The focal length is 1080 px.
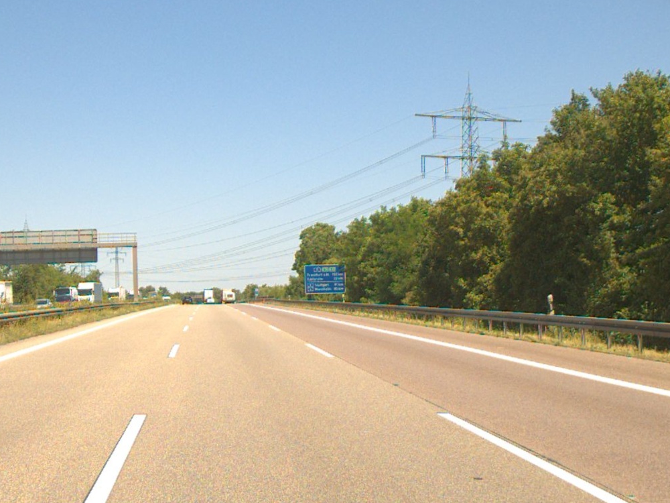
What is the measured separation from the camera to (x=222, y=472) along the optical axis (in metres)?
8.98

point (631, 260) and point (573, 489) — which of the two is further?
point (631, 260)

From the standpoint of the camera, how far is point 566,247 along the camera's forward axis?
142ft

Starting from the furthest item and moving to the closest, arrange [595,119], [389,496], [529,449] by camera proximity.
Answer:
[595,119] → [529,449] → [389,496]

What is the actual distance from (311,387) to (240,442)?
6.34m

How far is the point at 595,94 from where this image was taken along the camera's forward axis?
44.8 metres

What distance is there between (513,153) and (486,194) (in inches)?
104

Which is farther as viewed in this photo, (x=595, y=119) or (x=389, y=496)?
(x=595, y=119)

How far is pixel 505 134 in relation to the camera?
61778 millimetres

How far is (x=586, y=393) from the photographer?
16.3m

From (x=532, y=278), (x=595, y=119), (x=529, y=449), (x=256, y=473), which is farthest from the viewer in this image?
(x=532, y=278)

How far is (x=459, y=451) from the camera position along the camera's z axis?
10383 millimetres

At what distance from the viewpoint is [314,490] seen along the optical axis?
8.26 meters

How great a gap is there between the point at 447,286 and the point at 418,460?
55.4 m

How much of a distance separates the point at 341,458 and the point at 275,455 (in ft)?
2.08

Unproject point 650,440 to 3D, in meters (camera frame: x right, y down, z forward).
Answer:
(3.13, 1.79, 11.01)

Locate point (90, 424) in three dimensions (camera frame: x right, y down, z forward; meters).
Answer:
(-2.82, 1.91, 12.29)

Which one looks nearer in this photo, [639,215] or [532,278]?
[639,215]

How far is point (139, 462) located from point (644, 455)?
461 cm

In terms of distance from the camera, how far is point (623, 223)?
40052 millimetres

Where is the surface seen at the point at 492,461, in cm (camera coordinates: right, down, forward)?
(139, 178, 969)

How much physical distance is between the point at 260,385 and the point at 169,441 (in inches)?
267

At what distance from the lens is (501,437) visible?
11.3 meters
